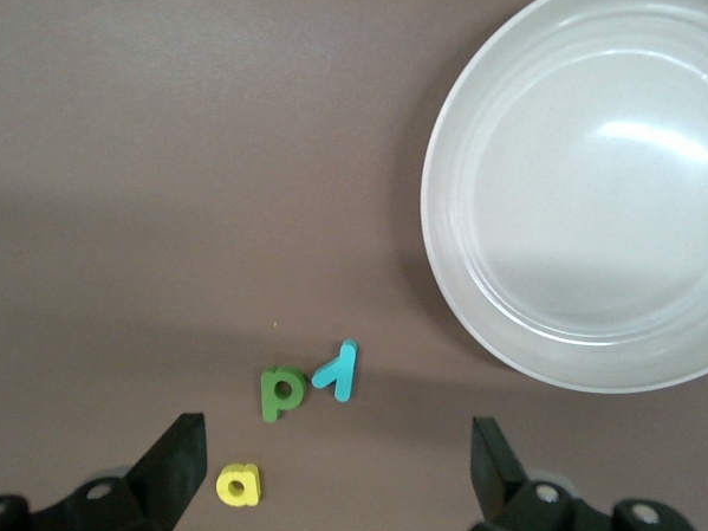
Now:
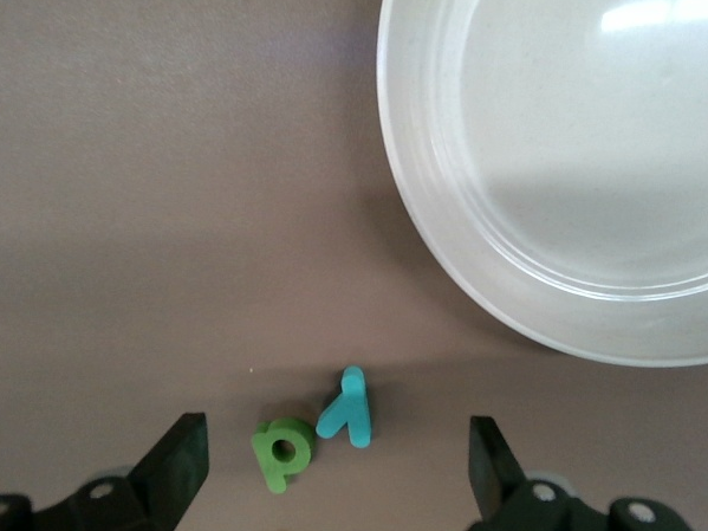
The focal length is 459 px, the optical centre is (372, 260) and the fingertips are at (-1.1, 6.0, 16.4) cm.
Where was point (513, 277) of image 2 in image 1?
[496, 316]
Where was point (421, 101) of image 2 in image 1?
[450, 181]
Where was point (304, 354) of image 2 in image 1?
[318, 322]
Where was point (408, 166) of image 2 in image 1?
[434, 237]
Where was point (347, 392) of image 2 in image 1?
[342, 357]
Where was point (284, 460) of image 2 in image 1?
[280, 397]
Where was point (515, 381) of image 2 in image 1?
[466, 377]
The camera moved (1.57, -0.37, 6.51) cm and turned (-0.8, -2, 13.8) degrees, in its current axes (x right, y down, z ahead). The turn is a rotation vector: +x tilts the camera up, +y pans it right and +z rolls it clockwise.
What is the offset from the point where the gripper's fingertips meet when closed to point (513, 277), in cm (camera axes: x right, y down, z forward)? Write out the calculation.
Match in image 1: (496, 316)
Lens distortion: too large to triangulate
Depth ≈ 16.6 cm
Right of the camera = (x − centre x) × depth / focal length = (513 − 372) × 16.6 / 459 = 5.1 cm
Down from the camera = (y − centre y) × depth / focal length = (277 − 260) × 16.6 / 459 = 0.6 cm
From the fingertips = (right, down, depth) − fingertips = (5.1, 0.6, 16.6) − (-1.1, 6.0, 16.4) = (6.2, -5.4, 0.2) cm
Is that point where the fingertips would close? no
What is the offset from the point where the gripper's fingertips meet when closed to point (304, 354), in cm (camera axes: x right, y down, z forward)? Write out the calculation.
Match in image 1: (318, 322)
Lens distortion: small
With the camera's turn undone = (318, 322) rotated by (0.8, 2, -13.8) degrees = (350, 324)
Disparity in x = 350 − 304 = 46 px
Pixels from centre = 350 − 372 = -22 px
Depth = (focal length × move right − pixels from centre × move ahead) / disparity = (459 × 1.57 − (-22) × 6.51) / 46 = (720.63 − (-143.22)) / 46 = 863.85 / 46 = 18.8 cm
Right of the camera = (x − centre x) × depth / focal length = (304 − 372) × 18.8 / 459 = -2.8 cm
Down from the camera = (y − centre y) × depth / focal length = (354 − 260) × 18.8 / 459 = 3.9 cm
From the fingertips = (right, down, depth) − fingertips = (-2.8, 3.9, 18.8) − (-1.1, 6.0, 16.4) = (-1.7, -2.1, 2.4) cm
Is that point where the fingertips would close? no
